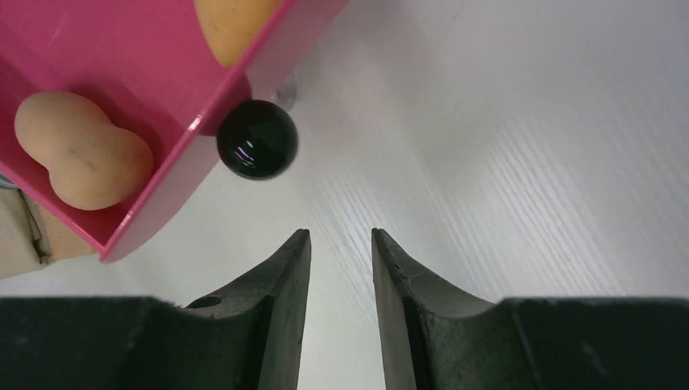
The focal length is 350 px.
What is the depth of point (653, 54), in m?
0.184
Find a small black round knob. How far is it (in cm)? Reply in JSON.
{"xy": [257, 132], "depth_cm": 11.9}
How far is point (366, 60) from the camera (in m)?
0.233
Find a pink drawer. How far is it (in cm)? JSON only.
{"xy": [120, 52], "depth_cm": 14.8}
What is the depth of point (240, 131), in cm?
11.8
